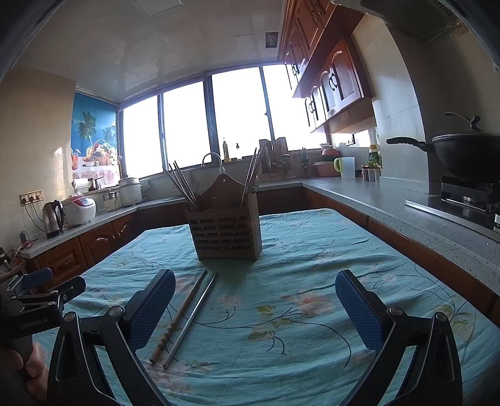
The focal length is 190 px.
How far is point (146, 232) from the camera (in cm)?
73.3
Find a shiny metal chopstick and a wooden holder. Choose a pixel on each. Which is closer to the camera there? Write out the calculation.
Shiny metal chopstick: at (177, 343), depth ≈ 17.7 cm
Wooden holder: at (226, 230), depth ≈ 39.0 cm
Comparison: 17.7 < 39.0
Closer to the camera: shiny metal chopstick
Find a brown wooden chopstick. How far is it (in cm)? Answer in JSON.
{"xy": [171, 329], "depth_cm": 20.1}
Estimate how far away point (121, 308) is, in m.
0.06
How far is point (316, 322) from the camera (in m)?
0.19
